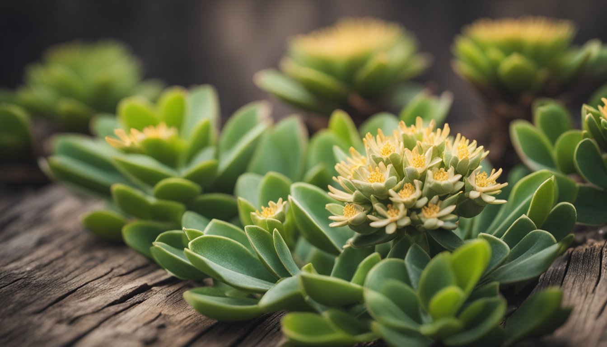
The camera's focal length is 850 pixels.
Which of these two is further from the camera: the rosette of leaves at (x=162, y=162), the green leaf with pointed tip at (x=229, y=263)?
I'd go with the rosette of leaves.
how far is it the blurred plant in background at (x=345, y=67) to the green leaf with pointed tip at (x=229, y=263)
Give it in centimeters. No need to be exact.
12 cm
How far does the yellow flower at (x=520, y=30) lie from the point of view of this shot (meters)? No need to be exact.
About 0.32 m.
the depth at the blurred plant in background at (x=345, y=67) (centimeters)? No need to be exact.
It's about 34 cm away.
